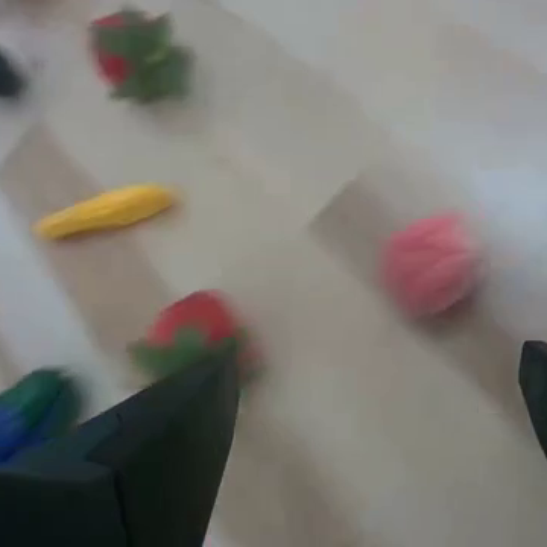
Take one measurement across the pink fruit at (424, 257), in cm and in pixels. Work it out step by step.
Physical span ≈ 2.6 cm
Opposite edges: (408, 225), (450, 308)
Span in the image = sqrt((450 - 408)^2 + (308 - 225)^2) = 93 px
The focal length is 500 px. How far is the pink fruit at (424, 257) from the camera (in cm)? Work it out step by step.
Depth = focal length * physical span / span in the image = 500 * 2.6 / 93 = 14.0 cm
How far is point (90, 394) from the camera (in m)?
0.187
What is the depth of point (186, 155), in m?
0.199
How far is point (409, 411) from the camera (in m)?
0.147
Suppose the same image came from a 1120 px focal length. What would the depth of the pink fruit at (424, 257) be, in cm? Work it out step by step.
Depth = focal length * physical span / span in the image = 1120 * 2.6 / 93 = 31.3 cm
